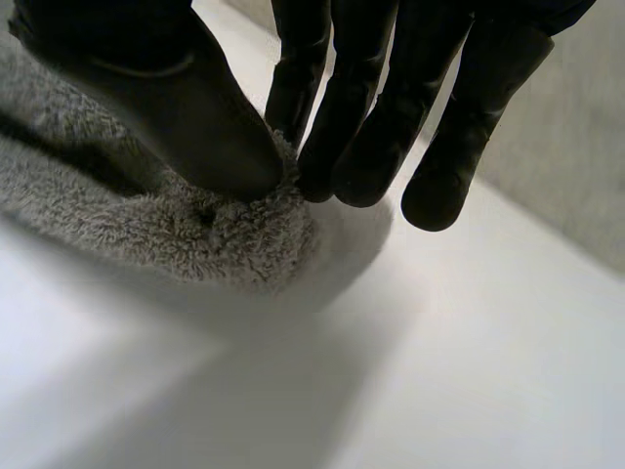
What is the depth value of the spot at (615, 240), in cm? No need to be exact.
55 centimetres.

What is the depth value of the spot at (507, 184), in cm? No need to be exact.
61 centimetres.

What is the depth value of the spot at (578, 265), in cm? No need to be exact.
51 centimetres.

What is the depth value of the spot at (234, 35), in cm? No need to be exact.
68 centimetres.

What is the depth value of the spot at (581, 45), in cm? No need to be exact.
51 centimetres.

